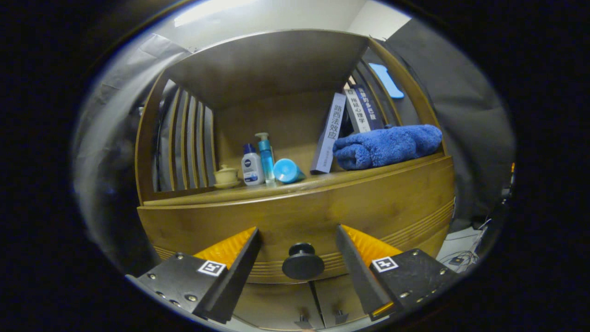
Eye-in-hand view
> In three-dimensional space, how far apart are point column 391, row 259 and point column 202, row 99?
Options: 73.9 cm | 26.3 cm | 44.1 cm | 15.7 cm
73.9 cm
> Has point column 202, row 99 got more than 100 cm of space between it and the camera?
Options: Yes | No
No
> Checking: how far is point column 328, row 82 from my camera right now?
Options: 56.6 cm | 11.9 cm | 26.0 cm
56.6 cm
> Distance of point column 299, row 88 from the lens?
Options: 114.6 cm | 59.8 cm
59.8 cm
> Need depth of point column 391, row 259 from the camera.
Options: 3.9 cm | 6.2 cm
6.2 cm
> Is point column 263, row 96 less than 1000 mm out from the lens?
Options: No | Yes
Yes
